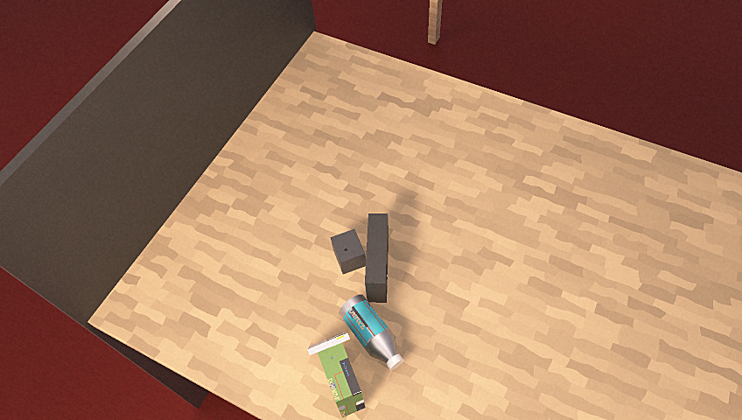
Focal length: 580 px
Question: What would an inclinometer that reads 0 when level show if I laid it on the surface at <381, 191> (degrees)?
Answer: Approximately 0°

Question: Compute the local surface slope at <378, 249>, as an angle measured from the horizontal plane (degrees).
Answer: Approximately 0°

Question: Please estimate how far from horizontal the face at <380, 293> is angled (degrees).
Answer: Approximately 90°

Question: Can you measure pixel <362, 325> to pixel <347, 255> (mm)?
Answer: Approximately 145 mm

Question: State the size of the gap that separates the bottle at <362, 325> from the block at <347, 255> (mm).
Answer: Approximately 71 mm

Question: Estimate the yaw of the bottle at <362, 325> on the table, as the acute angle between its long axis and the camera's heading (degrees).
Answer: Approximately 31°

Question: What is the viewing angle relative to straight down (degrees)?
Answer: Approximately 31°

